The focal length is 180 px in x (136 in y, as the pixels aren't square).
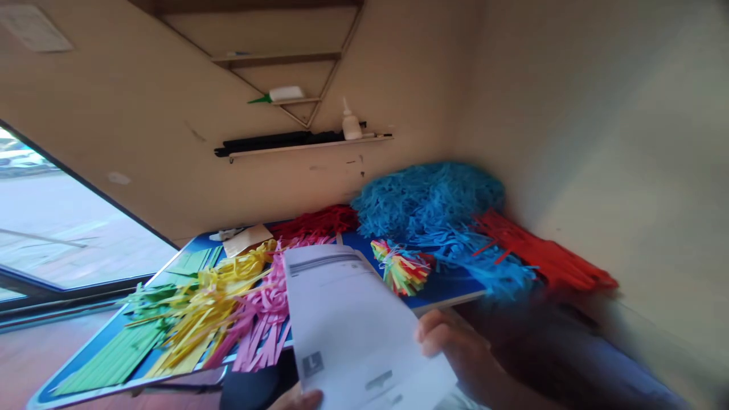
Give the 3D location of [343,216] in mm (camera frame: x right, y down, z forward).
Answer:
(-110, 66, 755)

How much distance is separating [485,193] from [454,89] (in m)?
0.48

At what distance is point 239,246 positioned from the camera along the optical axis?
66.4cm

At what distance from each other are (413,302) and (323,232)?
0.43 metres

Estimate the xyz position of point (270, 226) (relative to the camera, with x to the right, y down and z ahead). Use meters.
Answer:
(-0.422, 0.120, 0.766)

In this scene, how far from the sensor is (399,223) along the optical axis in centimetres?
66.0

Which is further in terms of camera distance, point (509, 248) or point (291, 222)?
point (291, 222)

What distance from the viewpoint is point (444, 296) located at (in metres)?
0.42

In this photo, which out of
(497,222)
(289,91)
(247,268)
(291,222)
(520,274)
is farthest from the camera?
(291,222)

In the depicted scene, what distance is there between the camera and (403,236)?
64.5 cm

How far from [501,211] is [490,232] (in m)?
0.12

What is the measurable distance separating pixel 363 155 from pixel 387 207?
303mm

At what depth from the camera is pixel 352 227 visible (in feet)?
2.36

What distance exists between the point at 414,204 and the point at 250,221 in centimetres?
72.8

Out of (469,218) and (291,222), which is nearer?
(469,218)

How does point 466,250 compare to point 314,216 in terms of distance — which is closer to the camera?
point 466,250

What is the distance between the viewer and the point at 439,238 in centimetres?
58.2

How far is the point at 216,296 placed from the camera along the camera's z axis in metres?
0.45

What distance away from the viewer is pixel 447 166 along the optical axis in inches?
27.19

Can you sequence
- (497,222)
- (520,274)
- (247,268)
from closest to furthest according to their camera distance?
(520,274) → (247,268) → (497,222)

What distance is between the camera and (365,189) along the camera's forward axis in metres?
0.71

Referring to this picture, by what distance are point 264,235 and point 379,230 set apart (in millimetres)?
445

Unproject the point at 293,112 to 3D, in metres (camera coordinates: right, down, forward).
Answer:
(-0.247, -0.401, 0.587)
